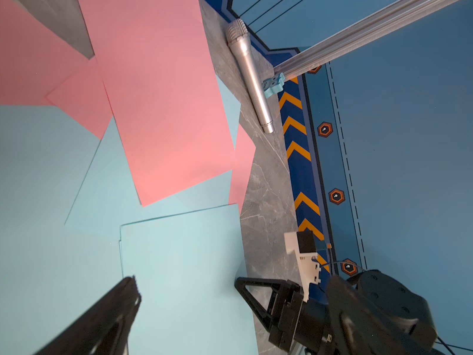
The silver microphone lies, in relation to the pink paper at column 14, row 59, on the right side of it in the image.
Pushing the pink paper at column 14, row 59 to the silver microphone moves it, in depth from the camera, farther
